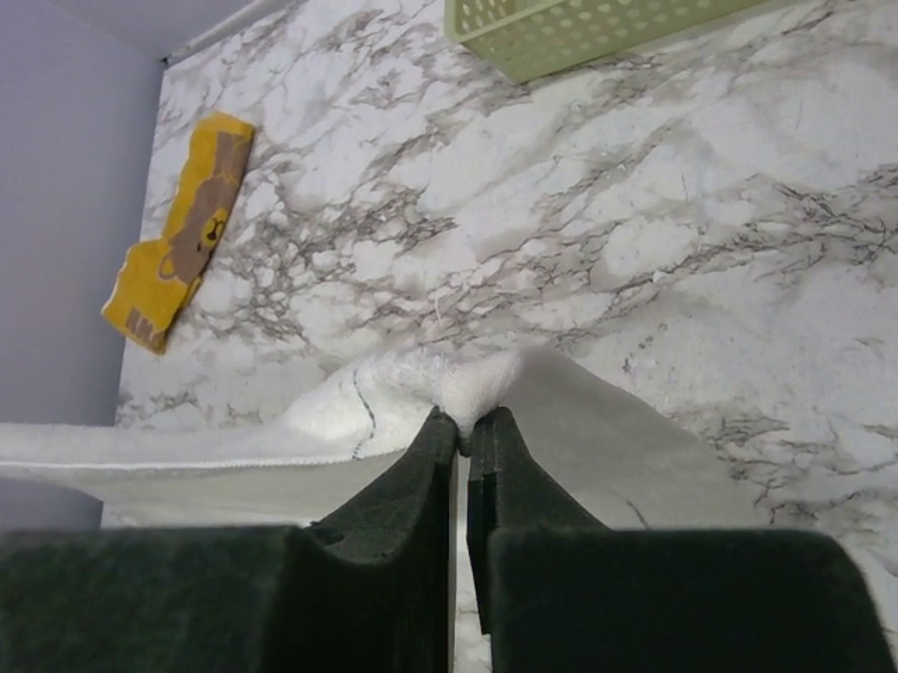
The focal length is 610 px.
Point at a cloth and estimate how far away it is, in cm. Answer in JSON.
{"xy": [156, 288], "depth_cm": 74.0}
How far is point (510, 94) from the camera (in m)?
0.521
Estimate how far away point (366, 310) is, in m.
0.574
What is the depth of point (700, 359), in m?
0.400
